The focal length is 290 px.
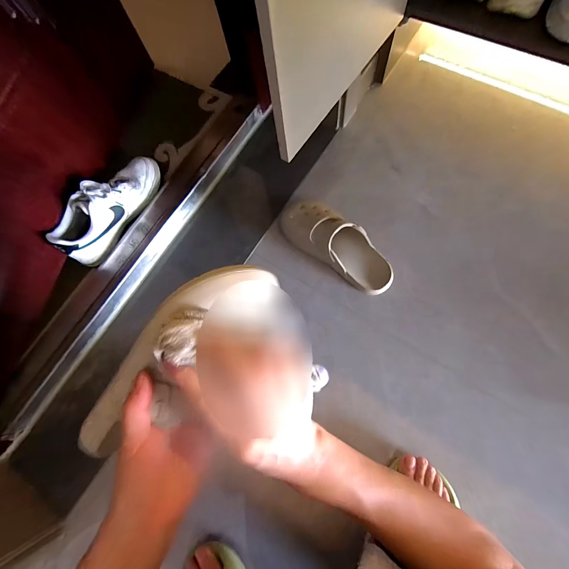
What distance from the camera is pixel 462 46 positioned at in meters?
1.248

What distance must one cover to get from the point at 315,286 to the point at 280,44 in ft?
1.329

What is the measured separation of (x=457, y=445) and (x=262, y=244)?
523mm

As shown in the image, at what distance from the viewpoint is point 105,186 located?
575mm

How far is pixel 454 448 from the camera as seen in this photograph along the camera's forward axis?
499 mm

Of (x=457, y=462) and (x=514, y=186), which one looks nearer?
(x=457, y=462)

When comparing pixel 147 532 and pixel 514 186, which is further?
pixel 514 186

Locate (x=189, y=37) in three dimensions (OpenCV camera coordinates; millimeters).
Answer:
(-302, -786, 911)

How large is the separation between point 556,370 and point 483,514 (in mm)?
284

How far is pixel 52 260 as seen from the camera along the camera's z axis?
0.587 meters

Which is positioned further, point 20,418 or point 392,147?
point 392,147

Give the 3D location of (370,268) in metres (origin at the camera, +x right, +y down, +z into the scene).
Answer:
(0.172, -0.031, 0.572)

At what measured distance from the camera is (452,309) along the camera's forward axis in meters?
0.580

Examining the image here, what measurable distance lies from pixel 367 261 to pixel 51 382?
678 mm

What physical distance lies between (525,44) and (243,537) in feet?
3.467

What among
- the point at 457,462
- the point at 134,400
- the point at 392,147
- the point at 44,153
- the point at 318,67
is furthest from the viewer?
the point at 392,147

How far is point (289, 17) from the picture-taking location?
0.319 meters

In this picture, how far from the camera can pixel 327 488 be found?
0.249 meters

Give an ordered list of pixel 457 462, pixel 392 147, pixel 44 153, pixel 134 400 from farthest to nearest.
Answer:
pixel 392 147
pixel 44 153
pixel 457 462
pixel 134 400

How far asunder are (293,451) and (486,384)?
18.39 inches

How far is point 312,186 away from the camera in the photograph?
2.147 feet

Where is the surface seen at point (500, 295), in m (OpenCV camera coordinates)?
(0.430, 0.021, 0.570)

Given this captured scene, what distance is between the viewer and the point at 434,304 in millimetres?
579
